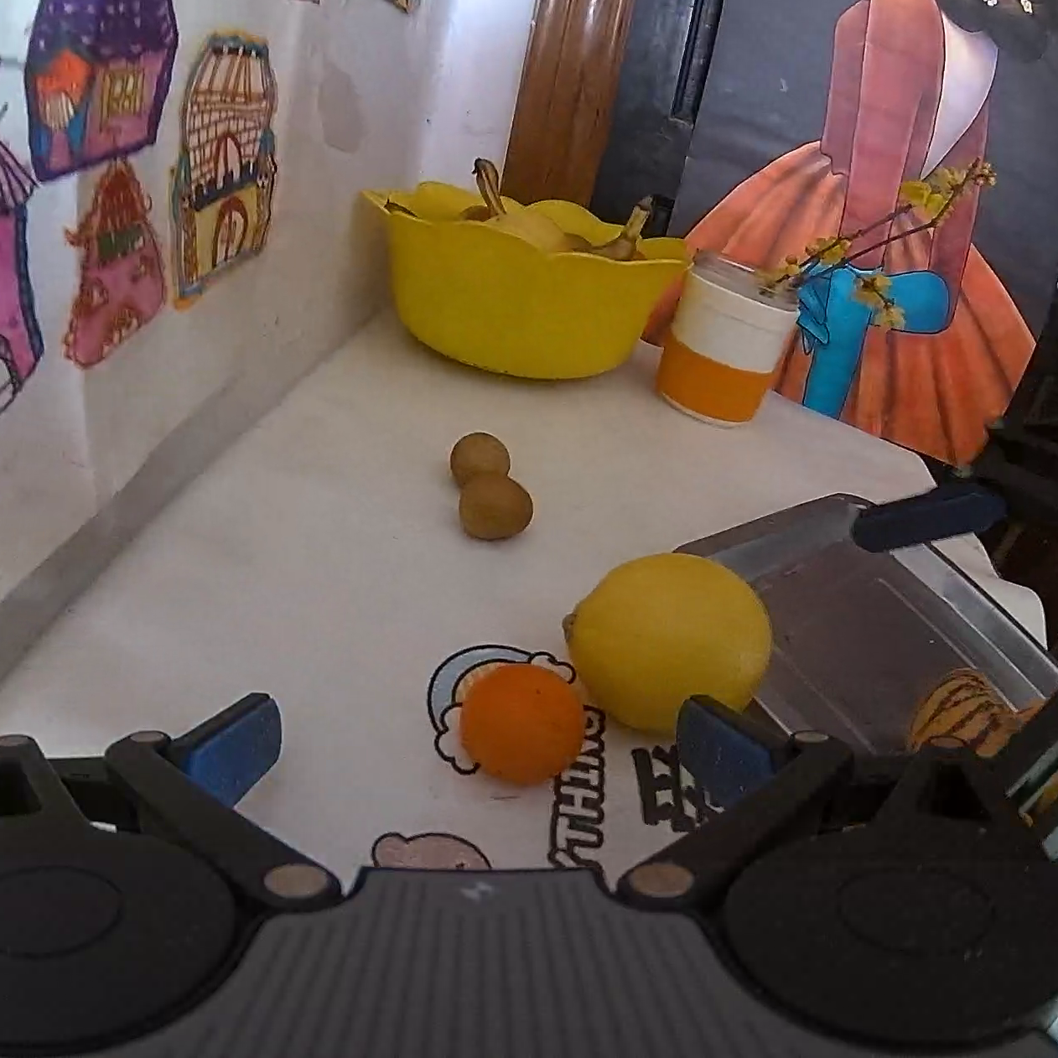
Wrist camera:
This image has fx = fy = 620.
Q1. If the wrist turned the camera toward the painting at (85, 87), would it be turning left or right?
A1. Left.

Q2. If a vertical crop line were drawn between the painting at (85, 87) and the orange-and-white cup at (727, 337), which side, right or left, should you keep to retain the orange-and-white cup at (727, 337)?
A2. Right.

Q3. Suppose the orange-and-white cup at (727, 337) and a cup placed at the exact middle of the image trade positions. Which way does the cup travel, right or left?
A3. Right.

